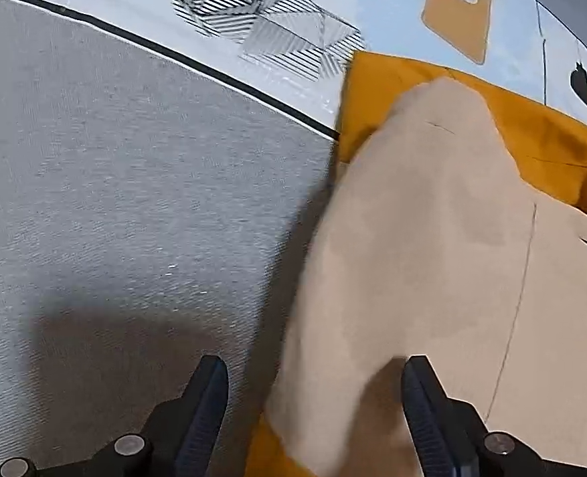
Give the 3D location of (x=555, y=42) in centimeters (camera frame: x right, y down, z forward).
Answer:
(26.2, -20.4, 32.1)

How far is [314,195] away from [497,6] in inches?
10.94

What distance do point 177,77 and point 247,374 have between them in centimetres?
13.9

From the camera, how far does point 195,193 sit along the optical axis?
17.2 centimetres

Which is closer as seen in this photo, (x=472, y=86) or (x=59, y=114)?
(x=59, y=114)

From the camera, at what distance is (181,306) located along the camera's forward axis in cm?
16.0

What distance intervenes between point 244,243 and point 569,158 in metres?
0.226

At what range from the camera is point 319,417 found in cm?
12.0

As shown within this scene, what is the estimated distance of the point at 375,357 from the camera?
12.9cm

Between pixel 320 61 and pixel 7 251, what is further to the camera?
pixel 320 61

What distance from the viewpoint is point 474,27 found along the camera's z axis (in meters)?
0.271

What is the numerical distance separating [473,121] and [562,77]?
23.9 cm

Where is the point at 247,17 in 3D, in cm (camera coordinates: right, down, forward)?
(-2.6, -12.2, 20.3)

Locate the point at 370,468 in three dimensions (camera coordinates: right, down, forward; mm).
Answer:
(24, 74, 116)

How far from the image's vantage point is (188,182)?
17.2cm

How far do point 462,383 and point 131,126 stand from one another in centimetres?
17.2

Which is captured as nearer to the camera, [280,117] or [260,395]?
[260,395]

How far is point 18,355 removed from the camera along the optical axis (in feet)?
0.434

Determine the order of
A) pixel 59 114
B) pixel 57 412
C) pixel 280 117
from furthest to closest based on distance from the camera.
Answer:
pixel 280 117 → pixel 59 114 → pixel 57 412

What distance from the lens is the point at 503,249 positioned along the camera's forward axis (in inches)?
6.07

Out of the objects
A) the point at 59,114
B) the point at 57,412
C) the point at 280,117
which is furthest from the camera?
the point at 280,117

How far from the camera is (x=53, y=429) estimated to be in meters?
0.130

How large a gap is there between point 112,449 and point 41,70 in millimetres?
174
